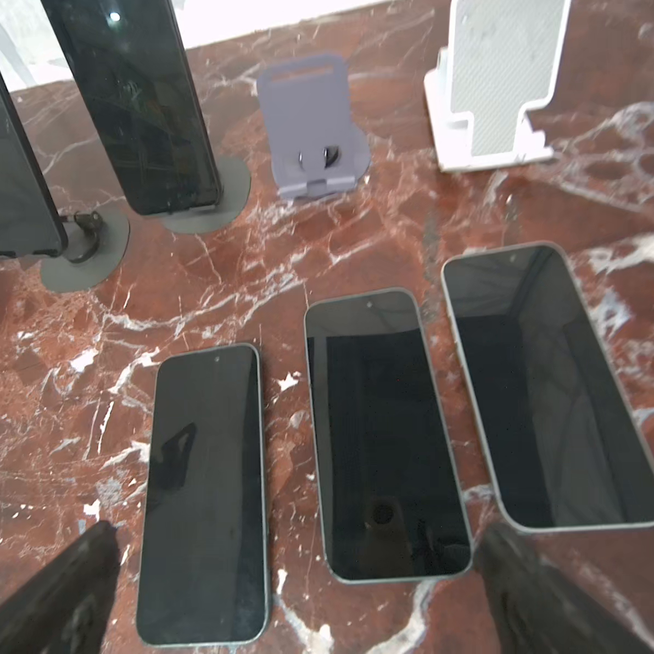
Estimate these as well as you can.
Question: To bring the white stand seen at column 491, row 80 to the phone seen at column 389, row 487, is the motion to the right or to the left in the image?
Answer: left

Question: Taking the white stand seen at column 491, row 80 as the starting point, is the phone up or down in the frame?
Answer: down

Question: Considering the gripper fingers open to 35 millimeters, is the phone too wide to fit between them? True or false?
Answer: True.

